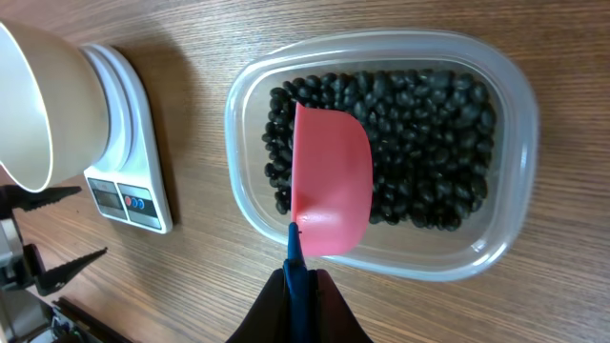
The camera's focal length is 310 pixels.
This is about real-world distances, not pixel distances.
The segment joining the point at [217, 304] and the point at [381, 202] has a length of 28 centimeters.
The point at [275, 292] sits 8 centimeters from the camera.
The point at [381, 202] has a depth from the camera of 19 centimeters.
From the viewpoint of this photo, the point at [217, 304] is 38 centimeters away.
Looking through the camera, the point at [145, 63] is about 33 centimeters away.
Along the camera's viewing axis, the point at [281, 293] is 7 centimeters out.
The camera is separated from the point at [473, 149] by 16 centimeters.
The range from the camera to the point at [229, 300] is 36 centimeters.
